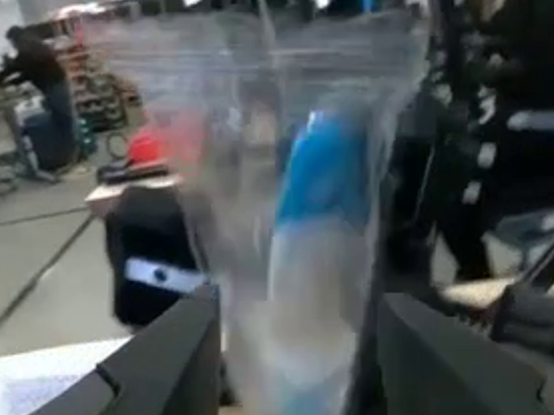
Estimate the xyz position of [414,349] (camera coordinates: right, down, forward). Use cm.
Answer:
(1.9, 2.0, 9.0)

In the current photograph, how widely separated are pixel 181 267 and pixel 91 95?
19.116ft

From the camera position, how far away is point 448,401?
7.9 cm

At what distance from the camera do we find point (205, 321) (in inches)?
3.59

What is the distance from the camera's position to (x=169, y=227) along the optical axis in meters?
0.259

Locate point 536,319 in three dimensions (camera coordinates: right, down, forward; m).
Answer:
(0.092, 0.040, 0.235)

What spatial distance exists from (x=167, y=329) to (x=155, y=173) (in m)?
1.822

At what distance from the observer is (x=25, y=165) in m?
5.846

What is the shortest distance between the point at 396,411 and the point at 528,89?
187.1 cm

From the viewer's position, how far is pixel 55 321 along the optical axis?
3.298 metres

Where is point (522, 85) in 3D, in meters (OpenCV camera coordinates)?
(0.668, -0.334, 1.810)

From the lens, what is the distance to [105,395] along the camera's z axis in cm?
6.8

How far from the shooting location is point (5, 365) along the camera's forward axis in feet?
2.148

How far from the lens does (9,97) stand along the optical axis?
5.556 m

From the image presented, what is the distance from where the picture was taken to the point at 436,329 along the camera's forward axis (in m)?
0.090

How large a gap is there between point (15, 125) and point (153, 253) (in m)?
5.914
